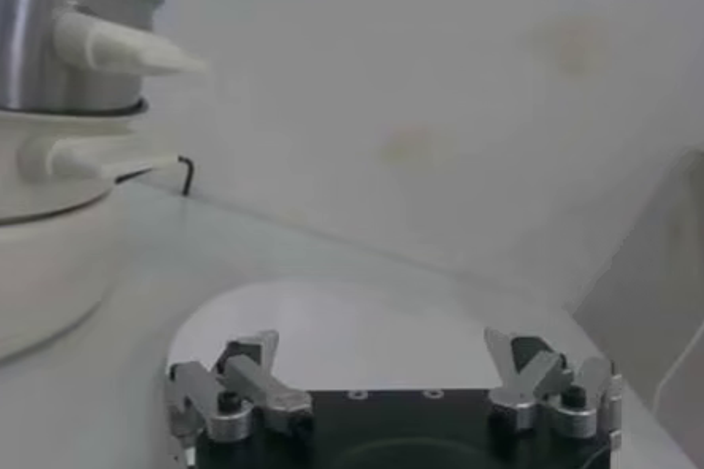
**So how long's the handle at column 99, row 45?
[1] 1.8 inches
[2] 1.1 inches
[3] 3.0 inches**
[3] 3.0 inches

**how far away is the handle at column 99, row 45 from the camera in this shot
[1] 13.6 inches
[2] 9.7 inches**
[2] 9.7 inches

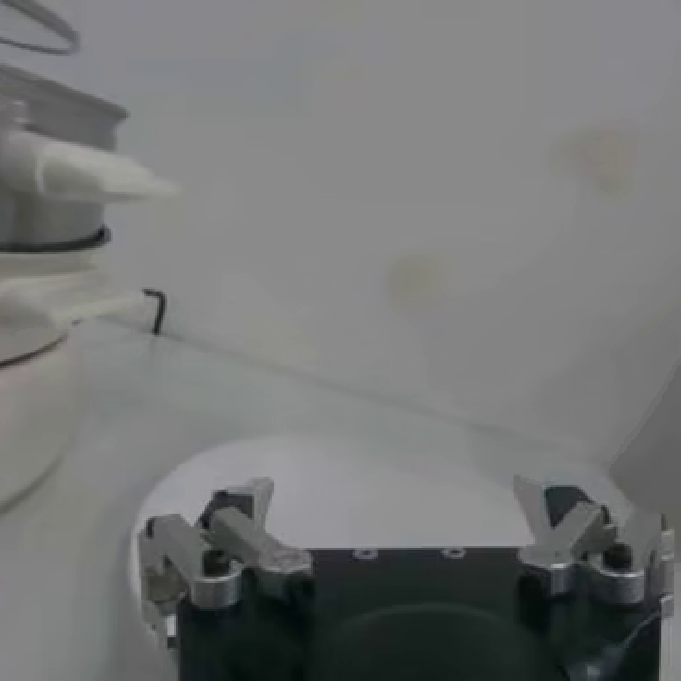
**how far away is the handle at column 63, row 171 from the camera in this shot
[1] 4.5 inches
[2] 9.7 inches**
[2] 9.7 inches

